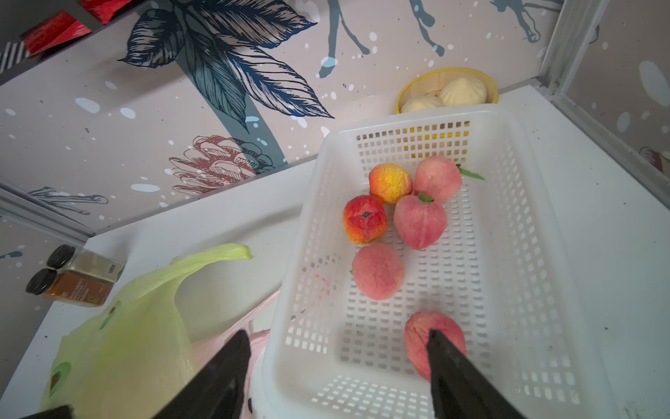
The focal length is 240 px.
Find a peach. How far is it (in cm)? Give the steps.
Location: (378, 268)
Endpoints: (354, 280), (402, 262)
Size in pixels = sqrt((402 - 354)**2 + (280 - 262)**2) = 51 px
True size ~ 6.3 cm
Depth = focal length * true size / size in pixels = 240 * 6.3 / 51 = 29.6 cm
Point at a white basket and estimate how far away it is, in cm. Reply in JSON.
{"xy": [492, 275], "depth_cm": 29.3}
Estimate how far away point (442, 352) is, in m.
0.078
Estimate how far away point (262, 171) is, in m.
0.593
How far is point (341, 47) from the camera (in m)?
0.425
